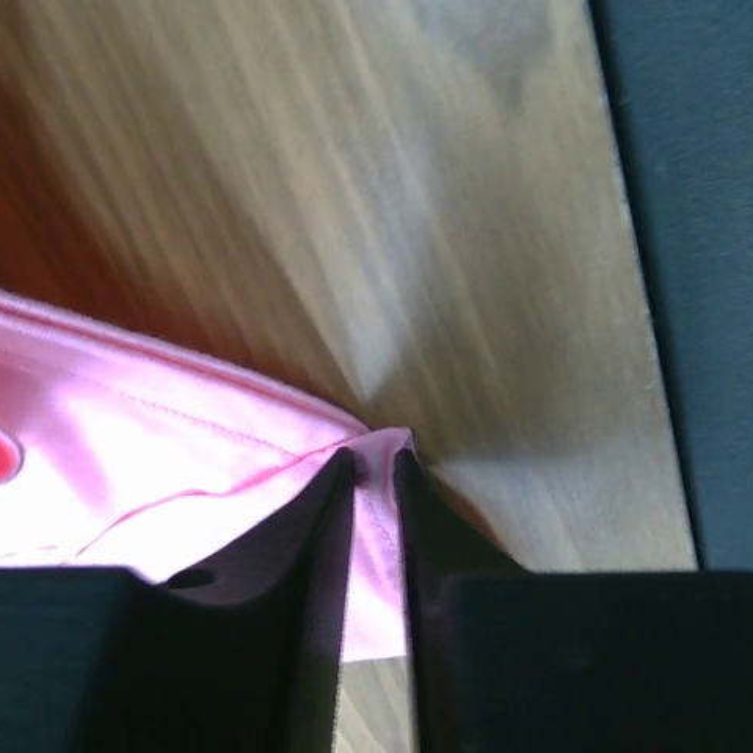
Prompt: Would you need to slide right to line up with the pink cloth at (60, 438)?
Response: no

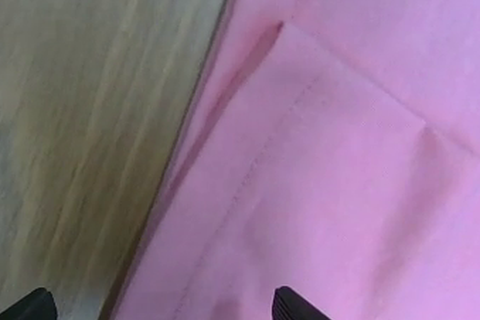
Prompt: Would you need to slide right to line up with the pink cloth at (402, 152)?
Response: yes

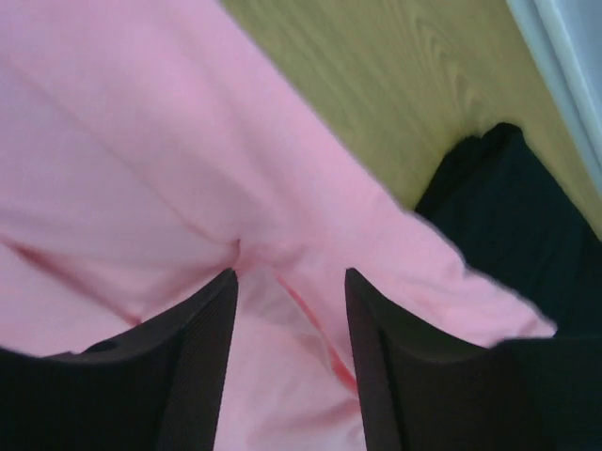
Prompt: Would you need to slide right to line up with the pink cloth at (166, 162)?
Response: no

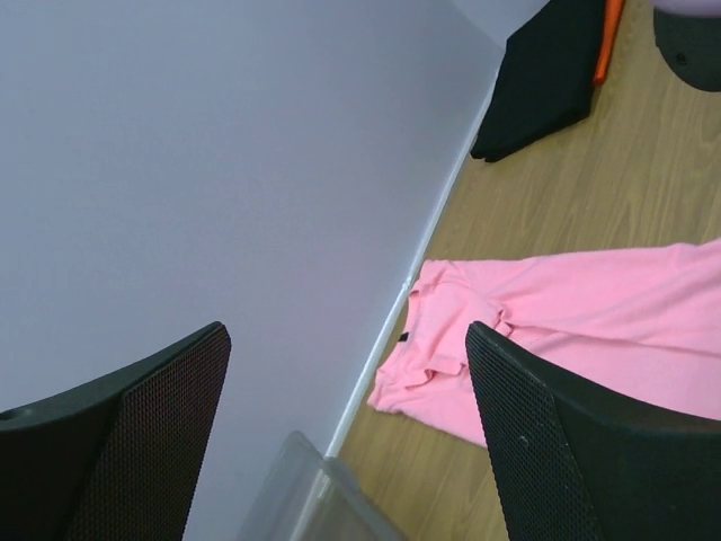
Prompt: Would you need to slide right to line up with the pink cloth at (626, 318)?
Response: yes

